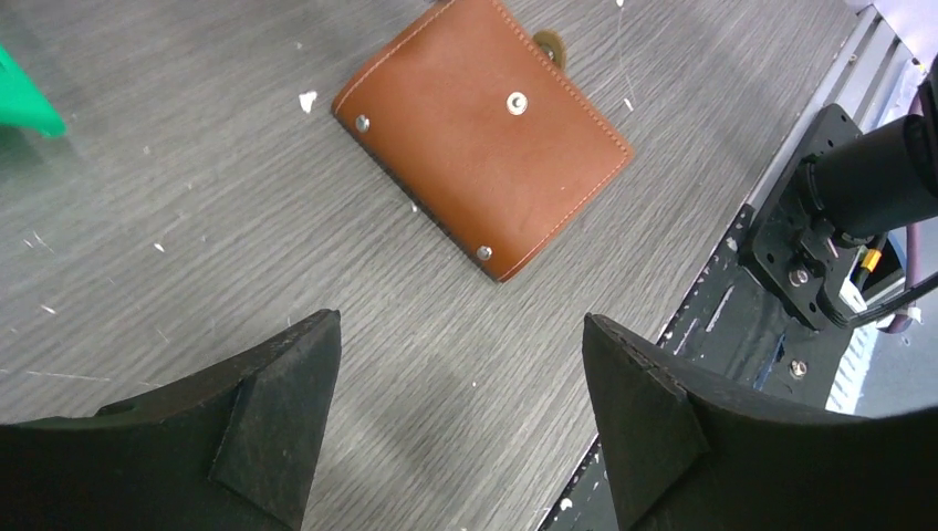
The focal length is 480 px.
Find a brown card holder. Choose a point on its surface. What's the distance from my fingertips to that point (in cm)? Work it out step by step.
Where the fingertips would meet: pixel (460, 326), depth ≈ 14.9 cm
Brown card holder: pixel (460, 105), depth ≈ 19.7 cm
Ahead = object depth − fingertip depth = 19.7 − 14.9 = 4.8 cm
Right of the fingertips ≈ -0.1 cm
Down from the fingertips ≈ -8.5 cm
Total distance = √(ahead² + right² + down²) = √(4.8² + (-0.1)² + (-8.5)²) = 9.8 cm
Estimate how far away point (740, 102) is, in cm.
33.4
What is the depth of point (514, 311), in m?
0.211
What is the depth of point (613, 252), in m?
0.244
